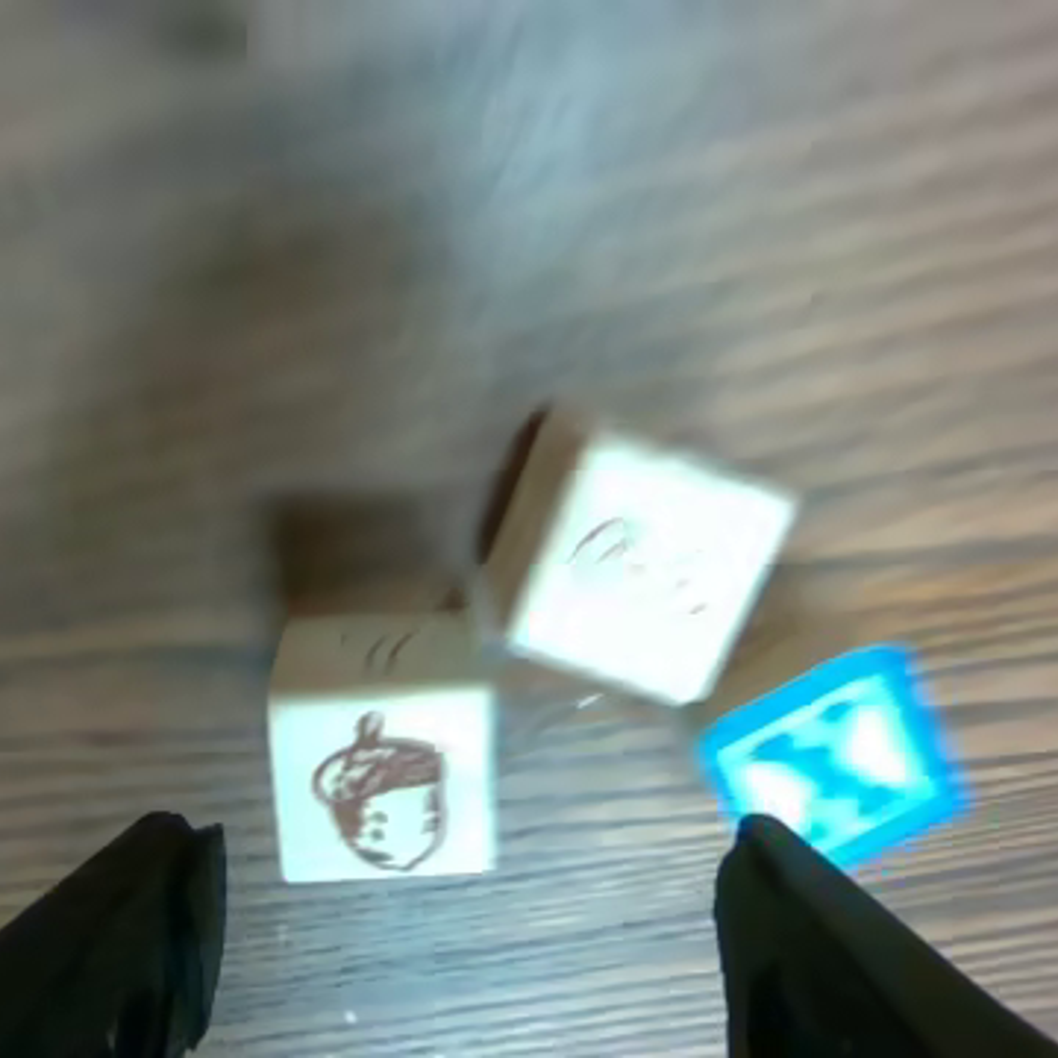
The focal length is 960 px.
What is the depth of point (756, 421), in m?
0.153
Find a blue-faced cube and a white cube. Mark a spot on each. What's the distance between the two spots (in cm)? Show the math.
Blue-faced cube: at (824, 759), depth ≈ 13.5 cm
White cube: at (380, 677), depth ≈ 13.7 cm
Difference in the image plane ≈ 6.4 cm
Depth difference = 13.7 − 13.5 = 0.2 cm
Total distance = √(difference in the image plane² + depth difference²) = √(6.4² + 0.2²) = 6.4 cm
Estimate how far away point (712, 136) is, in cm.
14.1
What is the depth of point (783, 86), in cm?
14.0
